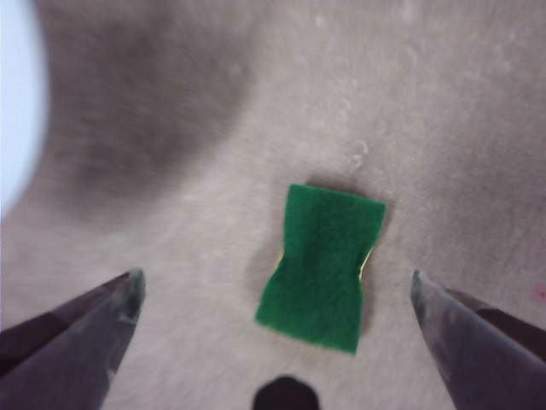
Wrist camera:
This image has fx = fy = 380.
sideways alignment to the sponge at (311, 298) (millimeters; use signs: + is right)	21
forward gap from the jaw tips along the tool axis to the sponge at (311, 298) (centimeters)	9.4
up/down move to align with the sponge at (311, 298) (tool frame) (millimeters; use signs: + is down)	75
